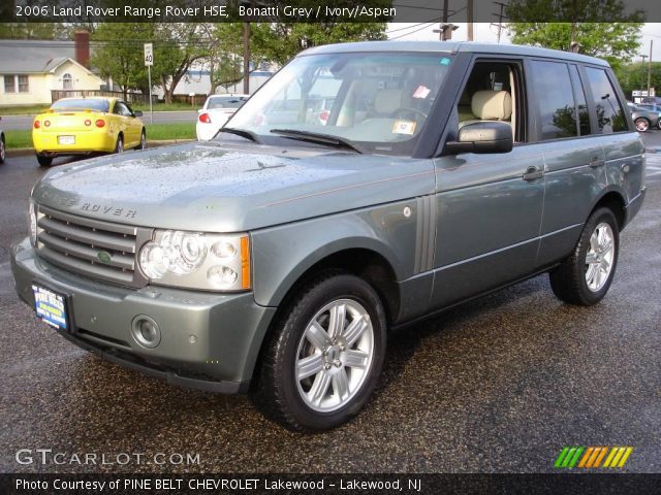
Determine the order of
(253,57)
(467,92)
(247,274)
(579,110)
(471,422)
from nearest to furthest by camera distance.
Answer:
(247,274), (471,422), (467,92), (579,110), (253,57)

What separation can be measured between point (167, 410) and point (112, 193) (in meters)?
1.15

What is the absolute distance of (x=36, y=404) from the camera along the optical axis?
3.56 meters

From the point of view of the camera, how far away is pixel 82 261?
10.3ft

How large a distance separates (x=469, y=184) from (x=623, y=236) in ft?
17.6

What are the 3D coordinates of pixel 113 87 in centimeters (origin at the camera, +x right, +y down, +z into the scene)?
(-2380, -1758, 7681)

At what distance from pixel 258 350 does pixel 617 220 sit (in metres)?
3.91

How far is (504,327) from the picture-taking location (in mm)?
4988

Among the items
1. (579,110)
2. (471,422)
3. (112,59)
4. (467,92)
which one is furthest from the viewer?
(112,59)

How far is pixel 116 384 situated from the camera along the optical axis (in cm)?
383

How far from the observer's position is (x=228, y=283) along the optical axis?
9.14ft

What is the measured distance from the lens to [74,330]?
306 centimetres

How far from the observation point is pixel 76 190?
3.25m

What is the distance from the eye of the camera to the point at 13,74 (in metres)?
63.6

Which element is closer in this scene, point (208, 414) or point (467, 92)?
point (208, 414)

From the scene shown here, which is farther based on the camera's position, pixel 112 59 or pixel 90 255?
pixel 112 59

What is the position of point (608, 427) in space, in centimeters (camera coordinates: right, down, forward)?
(138, 89, 347)

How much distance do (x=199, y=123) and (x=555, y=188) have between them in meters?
13.0

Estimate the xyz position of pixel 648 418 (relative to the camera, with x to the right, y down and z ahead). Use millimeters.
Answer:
(1624, 874, 3588)

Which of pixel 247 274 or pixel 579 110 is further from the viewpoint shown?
pixel 579 110

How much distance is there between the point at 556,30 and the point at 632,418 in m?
46.8

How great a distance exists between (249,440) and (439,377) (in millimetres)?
1285

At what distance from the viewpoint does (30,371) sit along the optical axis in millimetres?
3965
